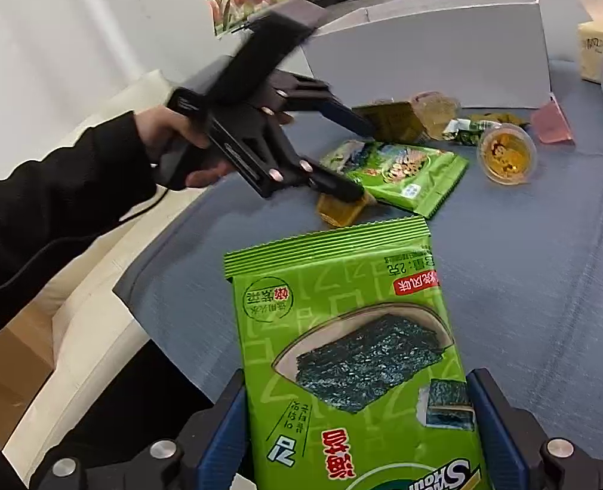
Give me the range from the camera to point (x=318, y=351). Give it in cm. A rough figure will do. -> ~11 centimetres
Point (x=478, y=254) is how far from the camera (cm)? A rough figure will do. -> ~21 centimetres
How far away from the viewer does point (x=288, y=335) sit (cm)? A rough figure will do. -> ~11 centimetres
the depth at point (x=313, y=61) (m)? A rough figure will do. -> ~0.43 metres
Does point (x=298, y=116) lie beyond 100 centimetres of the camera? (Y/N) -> N
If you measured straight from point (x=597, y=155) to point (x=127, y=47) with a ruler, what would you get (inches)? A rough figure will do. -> ~63 inches
